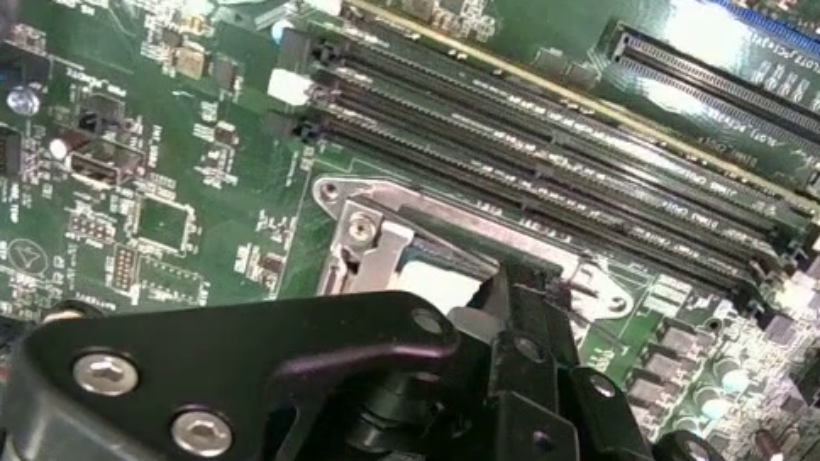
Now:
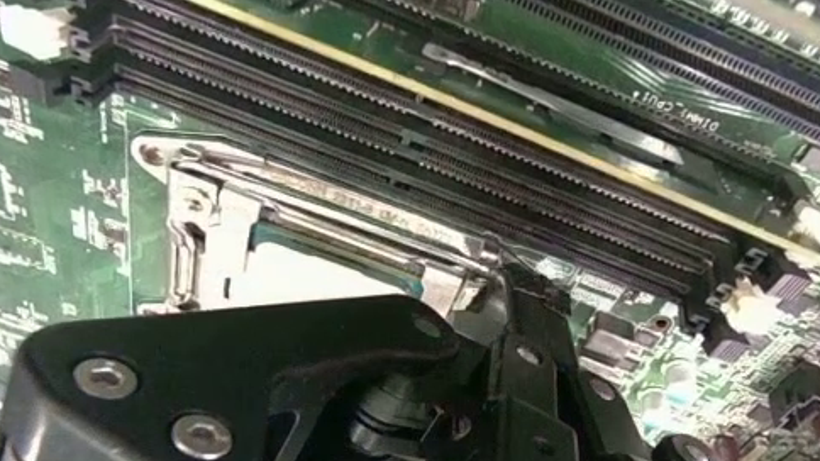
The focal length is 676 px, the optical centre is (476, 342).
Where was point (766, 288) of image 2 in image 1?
[804, 270]
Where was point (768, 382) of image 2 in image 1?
[796, 374]
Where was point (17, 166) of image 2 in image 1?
[205, 209]
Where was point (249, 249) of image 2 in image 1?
[396, 271]
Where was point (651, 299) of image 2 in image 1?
[707, 303]
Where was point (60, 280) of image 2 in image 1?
hidden
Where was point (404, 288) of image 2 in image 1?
hidden
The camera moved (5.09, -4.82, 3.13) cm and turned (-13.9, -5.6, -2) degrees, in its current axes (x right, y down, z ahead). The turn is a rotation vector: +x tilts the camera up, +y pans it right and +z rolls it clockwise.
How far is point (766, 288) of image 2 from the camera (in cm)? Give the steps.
Same point in image 1: (804, 270)
Lens distortion: small
Corrected for the turn = (804, 270) rotated by (13.9, 5.6, 2) degrees = (918, 101)
Disparity in y = 101 − 288 = -187 px
Pixels from centre = 101 − 342 = -241 px
Depth = (focal length × move down − pixels from centre × move ahead) / disparity = (676 × (-4.82) − (-241) × 3.13) / (-187) = (-3258.32 − (-754.33)) / (-187) = -2503.99 / (-187) = 13.4 cm
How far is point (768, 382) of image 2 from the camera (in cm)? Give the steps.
Same point in image 1: (796, 374)
Lens distortion: small
Corrected for the turn = (796, 374) rotated by (13.9, 5.6, 2) degrees = (889, 219)
Disparity in y = 219 − 382 = -163 px
Pixels from centre = 219 − 342 = -123 px
Depth = (focal length × move down − pixels from centre × move ahead) / disparity = (676 × (-4.82) − (-123) × 3.13) / (-163) = (-3258.32 − (-384.99)) / (-163) = -2873.33 / (-163) = 17.6 cm
